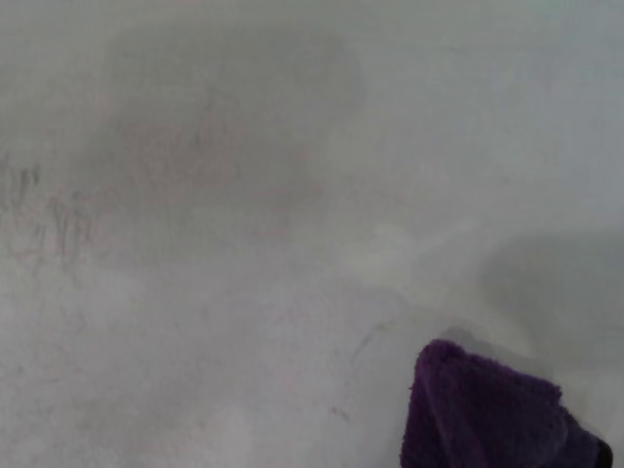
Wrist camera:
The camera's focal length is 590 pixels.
how far between point [542, 331] and point [392, 109]
[inches] Digits only.
Answer:
4.2
Guess how far point [392, 109] is from the lens. [inches] Digits only.
Answer:
9.8
Depth estimate for point [119, 347], please. [inches] Digits only.
Answer:
8.7
How far apart, point to point, are point [299, 92] and point [14, 326]? [inches] Digits only.
Answer:
5.7
point [261, 271] further than 16 inches from cam
Answer:
no
How distant is point [119, 347] from point [222, 344]? [inches] Digits only.
Answer:
1.5
